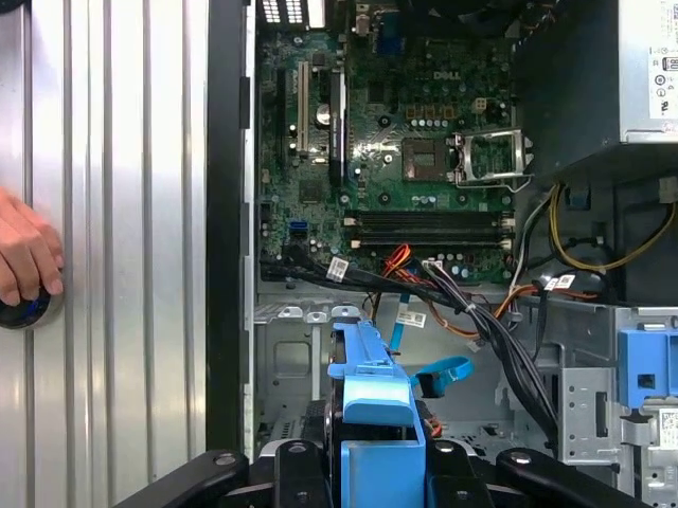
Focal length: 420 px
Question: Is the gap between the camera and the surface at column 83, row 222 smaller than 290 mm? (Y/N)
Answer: N

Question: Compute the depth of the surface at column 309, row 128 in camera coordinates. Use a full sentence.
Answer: The depth of the surface at column 309, row 128 is 401 mm.

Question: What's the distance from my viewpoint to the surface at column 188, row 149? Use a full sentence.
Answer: From the lens, the surface at column 188, row 149 is about 423 mm away.

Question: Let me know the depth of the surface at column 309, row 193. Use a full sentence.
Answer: The range from the camera to the surface at column 309, row 193 is 402 mm.

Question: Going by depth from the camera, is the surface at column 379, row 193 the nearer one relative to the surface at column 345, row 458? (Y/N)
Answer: N

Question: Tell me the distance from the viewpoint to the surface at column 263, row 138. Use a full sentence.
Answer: The surface at column 263, row 138 appears at a camera distance of 404 mm.

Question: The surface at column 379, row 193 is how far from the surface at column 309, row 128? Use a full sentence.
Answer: The real-world distance between the surface at column 309, row 128 and the surface at column 379, row 193 is approximately 91 mm.

